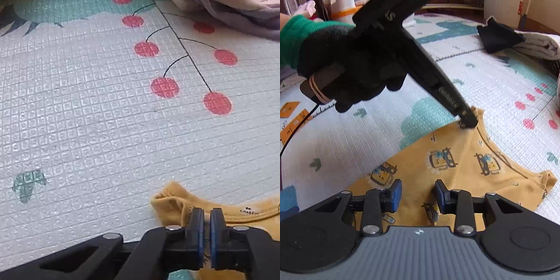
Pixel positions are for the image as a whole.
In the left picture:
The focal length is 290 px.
the play mat at (59, 108) to the point at (152, 137) straight line: 78 mm.
the point at (13, 139) to the point at (185, 158) straight line: 129 mm.
the play mat at (59, 108) camera range: 218 mm.
spatial distance the point at (67, 23) to the point at (146, 155): 183 mm.
the point at (181, 90) camera distance: 234 mm.
which farther the point at (185, 158) vs the point at (67, 23): The point at (67, 23).
the point at (155, 153) distance to camera: 199 mm.
